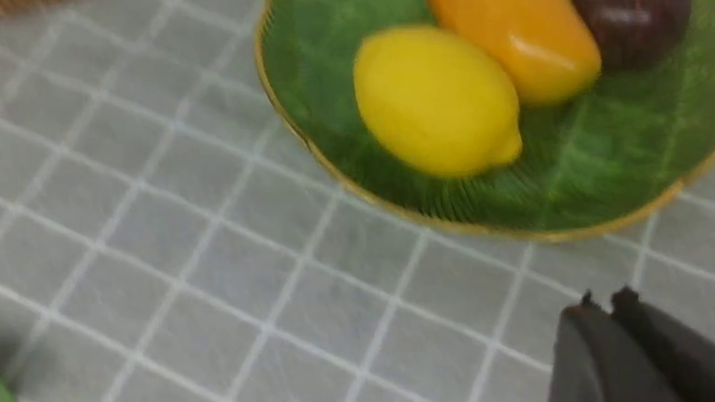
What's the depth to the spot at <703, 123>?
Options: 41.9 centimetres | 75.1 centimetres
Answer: 41.9 centimetres
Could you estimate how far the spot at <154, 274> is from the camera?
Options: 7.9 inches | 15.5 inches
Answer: 15.5 inches
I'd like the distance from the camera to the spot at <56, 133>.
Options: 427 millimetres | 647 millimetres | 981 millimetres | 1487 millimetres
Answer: 427 millimetres
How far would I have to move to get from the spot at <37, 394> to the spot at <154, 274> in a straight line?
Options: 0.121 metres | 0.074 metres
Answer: 0.074 metres
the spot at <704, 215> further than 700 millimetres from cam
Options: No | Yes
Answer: No
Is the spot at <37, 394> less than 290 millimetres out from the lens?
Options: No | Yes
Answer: No
